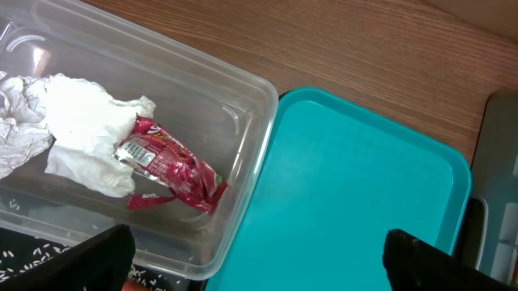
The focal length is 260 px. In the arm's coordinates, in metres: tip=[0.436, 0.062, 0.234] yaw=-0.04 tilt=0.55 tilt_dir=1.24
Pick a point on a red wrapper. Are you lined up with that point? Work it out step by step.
Red wrapper: at (150, 149)
Where the gripper would land: (225, 186)
Error right in the picture: about -0.075 m
Error up in the picture: about 0.039 m
Picture right, in the arm's axes = (cos(yaw), sin(yaw)) = (cos(-0.04), sin(-0.04)) = (0.999, -0.040)
Picture up, in the arm's axes = (-sin(yaw), cos(yaw)) = (0.040, 0.999)
Move = error right * picture right + error up * picture up = -0.075 * (0.999, -0.040) + 0.039 * (0.040, 0.999) = (-0.073, 0.042) m
Target = tip + move = (0.436, 0.062) + (-0.073, 0.042) = (0.363, 0.104) m
Length of the move = sqrt((-0.073)^2 + 0.042^2) = 0.084 m
Lined up (within 0.02 m)? 0.084 >= 0.02, so no
